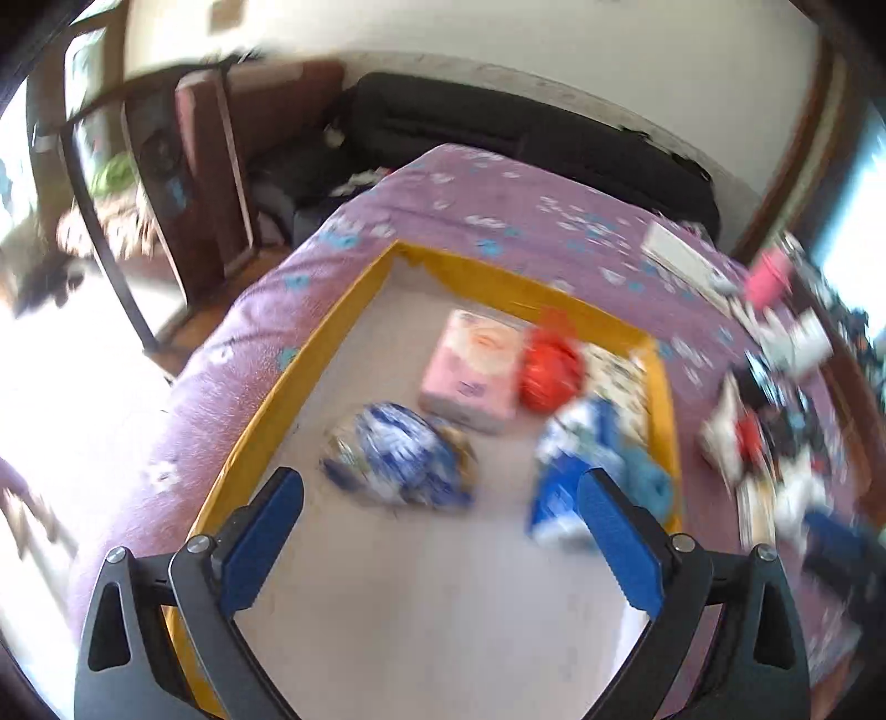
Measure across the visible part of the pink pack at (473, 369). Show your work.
Physical size ~ 5.5 cm
Edge pixels: (432, 355), (517, 386)
Size in the image = sqrt((517 - 432)**2 + (386 - 355)**2) = 90 px
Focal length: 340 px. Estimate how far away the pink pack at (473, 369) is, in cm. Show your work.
Depth = focal length * physical size / size in the image = 340 * 5.5 / 90 = 20.8 cm
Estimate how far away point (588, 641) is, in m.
0.133
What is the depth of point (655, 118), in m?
1.051
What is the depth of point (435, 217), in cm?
35.8
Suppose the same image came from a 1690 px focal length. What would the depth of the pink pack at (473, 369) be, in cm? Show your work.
Depth = focal length * physical size / size in the image = 1690 * 5.5 / 90 = 103.3 cm
